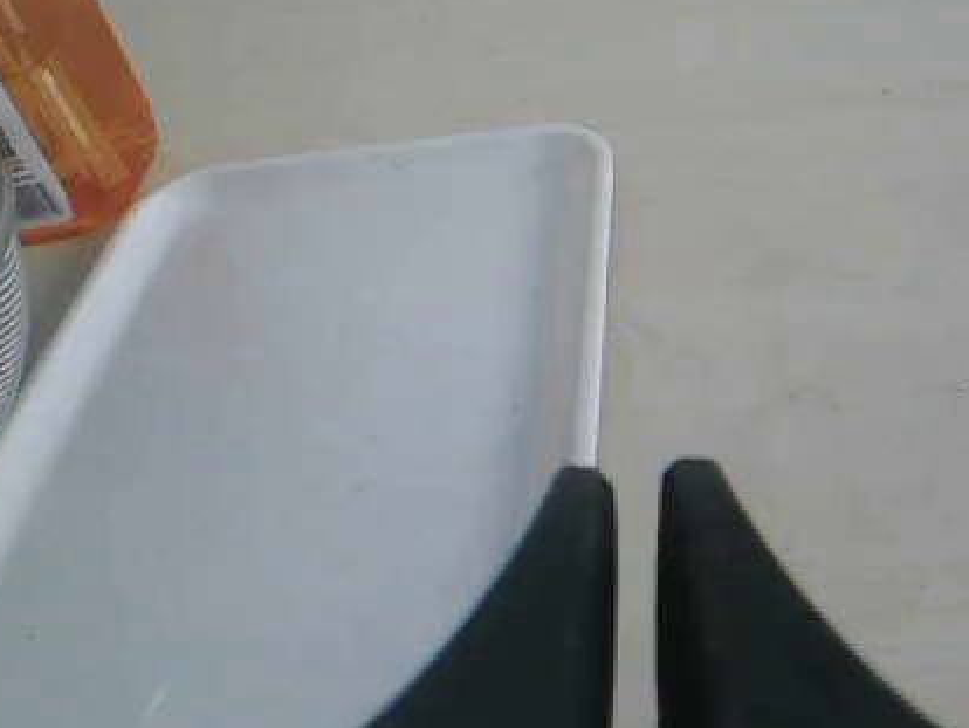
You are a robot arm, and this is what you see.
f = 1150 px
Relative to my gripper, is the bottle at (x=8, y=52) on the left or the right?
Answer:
left
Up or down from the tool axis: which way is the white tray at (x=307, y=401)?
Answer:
down
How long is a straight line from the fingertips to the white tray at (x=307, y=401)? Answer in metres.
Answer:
0.284
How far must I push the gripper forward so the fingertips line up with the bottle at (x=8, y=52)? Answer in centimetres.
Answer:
31.9
